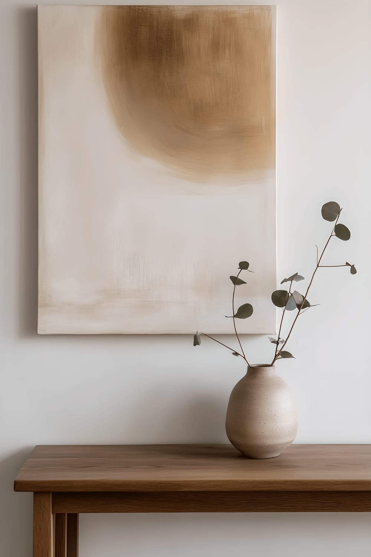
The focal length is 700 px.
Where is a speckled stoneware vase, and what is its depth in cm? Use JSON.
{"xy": [260, 414], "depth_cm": 131.1}
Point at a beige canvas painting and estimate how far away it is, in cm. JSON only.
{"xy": [156, 168], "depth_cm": 143.6}
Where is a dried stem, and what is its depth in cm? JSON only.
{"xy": [307, 290], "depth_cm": 138.6}
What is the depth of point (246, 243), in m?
1.437
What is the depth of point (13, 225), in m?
1.452
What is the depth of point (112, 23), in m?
1.431
